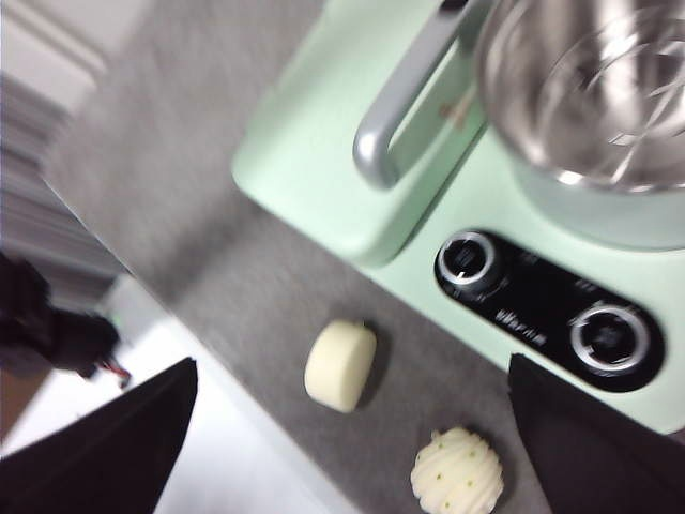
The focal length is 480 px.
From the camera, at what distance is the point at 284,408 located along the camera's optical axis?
40.2 centimetres

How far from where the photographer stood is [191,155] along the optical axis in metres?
0.562

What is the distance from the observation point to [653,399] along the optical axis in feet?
0.785

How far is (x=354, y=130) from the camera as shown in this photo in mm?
342

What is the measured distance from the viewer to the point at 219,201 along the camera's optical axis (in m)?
0.515

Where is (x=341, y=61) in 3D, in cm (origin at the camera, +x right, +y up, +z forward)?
(-0.7, 14.9, 37.0)

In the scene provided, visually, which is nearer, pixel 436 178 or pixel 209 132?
pixel 436 178

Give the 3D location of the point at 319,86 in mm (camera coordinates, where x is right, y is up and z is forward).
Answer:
(-24, 131, 374)

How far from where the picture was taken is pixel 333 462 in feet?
1.207

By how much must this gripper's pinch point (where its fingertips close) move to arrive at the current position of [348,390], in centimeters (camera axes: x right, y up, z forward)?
(-0.3, -6.7, 22.2)

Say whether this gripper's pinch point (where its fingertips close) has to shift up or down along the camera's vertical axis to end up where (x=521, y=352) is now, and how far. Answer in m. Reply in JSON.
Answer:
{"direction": "down", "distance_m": 0.026}

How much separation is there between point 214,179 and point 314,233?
0.241m

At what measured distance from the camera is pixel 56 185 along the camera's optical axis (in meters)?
0.685

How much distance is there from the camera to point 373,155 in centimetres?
29.3

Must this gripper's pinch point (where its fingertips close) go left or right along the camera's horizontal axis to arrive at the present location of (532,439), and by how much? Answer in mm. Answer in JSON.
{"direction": "right", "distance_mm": 39}

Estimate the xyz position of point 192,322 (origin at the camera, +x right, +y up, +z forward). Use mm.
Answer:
(-158, -67, 481)

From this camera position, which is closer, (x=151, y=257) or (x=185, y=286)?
(x=185, y=286)

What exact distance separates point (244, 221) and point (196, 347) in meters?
0.133

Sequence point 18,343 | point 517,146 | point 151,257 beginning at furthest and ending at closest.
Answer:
1. point 151,257
2. point 18,343
3. point 517,146

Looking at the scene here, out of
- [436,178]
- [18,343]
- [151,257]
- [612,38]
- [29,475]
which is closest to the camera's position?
[29,475]

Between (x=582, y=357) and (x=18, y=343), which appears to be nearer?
(x=582, y=357)

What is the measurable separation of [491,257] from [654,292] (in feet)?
0.274

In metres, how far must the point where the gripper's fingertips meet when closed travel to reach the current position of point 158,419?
0.047

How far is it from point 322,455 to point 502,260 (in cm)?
20.6

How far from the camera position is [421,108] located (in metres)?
0.305

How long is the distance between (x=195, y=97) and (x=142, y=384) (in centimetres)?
55.7

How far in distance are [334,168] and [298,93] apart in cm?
8.5
